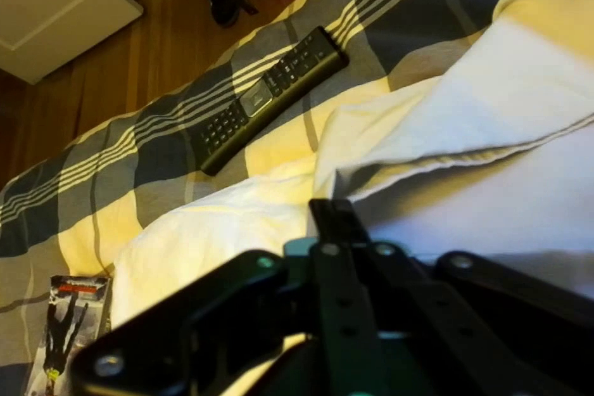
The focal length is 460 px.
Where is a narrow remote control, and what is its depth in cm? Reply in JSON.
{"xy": [313, 60], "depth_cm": 45.0}
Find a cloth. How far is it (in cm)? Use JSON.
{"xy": [404, 5], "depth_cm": 40.6}
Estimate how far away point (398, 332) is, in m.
0.101
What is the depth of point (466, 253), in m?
0.122
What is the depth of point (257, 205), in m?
0.398
